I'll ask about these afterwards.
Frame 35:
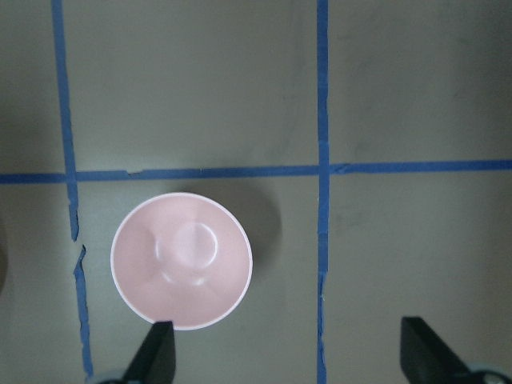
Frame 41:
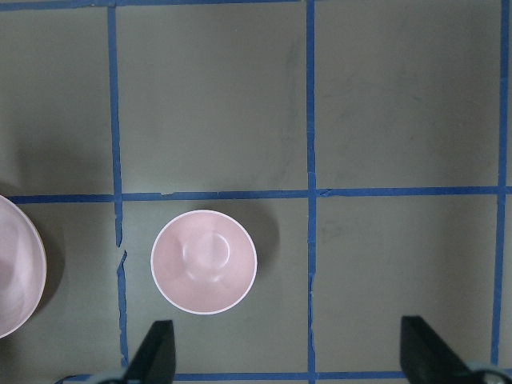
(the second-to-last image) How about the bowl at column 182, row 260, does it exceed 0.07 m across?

yes

